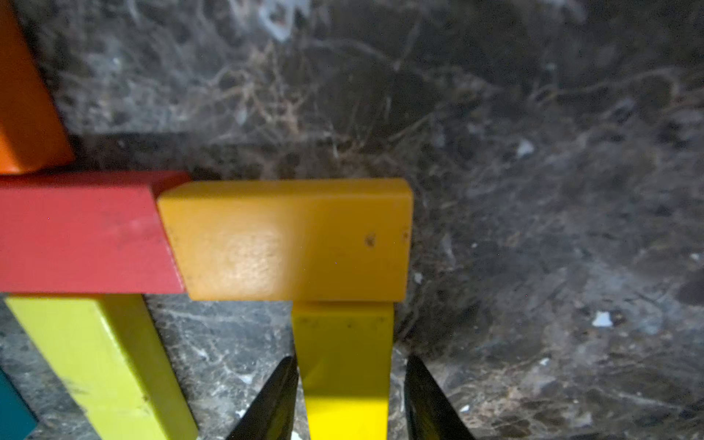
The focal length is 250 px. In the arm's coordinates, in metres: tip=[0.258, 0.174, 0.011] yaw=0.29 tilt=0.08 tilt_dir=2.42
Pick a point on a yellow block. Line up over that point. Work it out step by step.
Yellow block: at (343, 333)
Going straight down, the gripper lands at: (350, 365)
Gap right in the image ≈ -0.002 m
Gap up in the image ≈ 0.028 m
Image right, in the arm's axes = (cos(yaw), sin(yaw)) = (cos(0.29), sin(0.29)) = (0.958, 0.286)
Image up, in the arm's axes = (-sin(yaw), cos(yaw)) = (-0.286, 0.958)
Move = gap right × image right + gap up × image up = -0.002 × (0.958, 0.286) + 0.028 × (-0.286, 0.958) = (-0.010, 0.026) m
Goal = tip + move = (0.258, 0.174) + (-0.010, 0.026) = (0.248, 0.200) m
Length of the move = √((-0.010)² + 0.026²) = 0.028 m
Lined up to begin with (within 0.02 m)? 0.028 ≥ 0.02, so no
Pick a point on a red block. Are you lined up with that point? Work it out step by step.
Red block: at (84, 240)
Going straight down, the gripper lands at: (350, 365)
Gap right in the image ≈ -0.070 m
Gap up in the image ≈ 0.054 m
Image right, in the arm's axes = (cos(yaw), sin(yaw)) = (cos(0.29), sin(0.29)) = (0.958, 0.286)
Image up, in the arm's axes = (-sin(yaw), cos(yaw)) = (-0.286, 0.958)
Move = gap right × image right + gap up × image up = -0.070 × (0.958, 0.286) + 0.054 × (-0.286, 0.958) = (-0.083, 0.032) m
Goal = tip + move = (0.258, 0.174) + (-0.083, 0.032) = (0.175, 0.206) m
Length of the move = √((-0.083)² + 0.032²) = 0.089 m
Lined up (within 0.02 m)? 0.089 ≥ 0.02, so no
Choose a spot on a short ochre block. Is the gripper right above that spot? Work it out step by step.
Short ochre block: at (299, 240)
Going straight down, the gripper lands at: (350, 365)
Gap right in the image ≈ -0.013 m
Gap up in the image ≈ 0.055 m
Image right, in the arm's axes = (cos(yaw), sin(yaw)) = (cos(0.29), sin(0.29)) = (0.958, 0.286)
Image up, in the arm's axes = (-sin(yaw), cos(yaw)) = (-0.286, 0.958)
Move = gap right × image right + gap up × image up = -0.013 × (0.958, 0.286) + 0.055 × (-0.286, 0.958) = (-0.028, 0.049) m
Goal = tip + move = (0.258, 0.174) + (-0.028, 0.049) = (0.230, 0.223) m
Length of the move = √((-0.028)² + 0.049²) = 0.056 m
Lined up (within 0.02 m)? 0.056 ≥ 0.02, so no
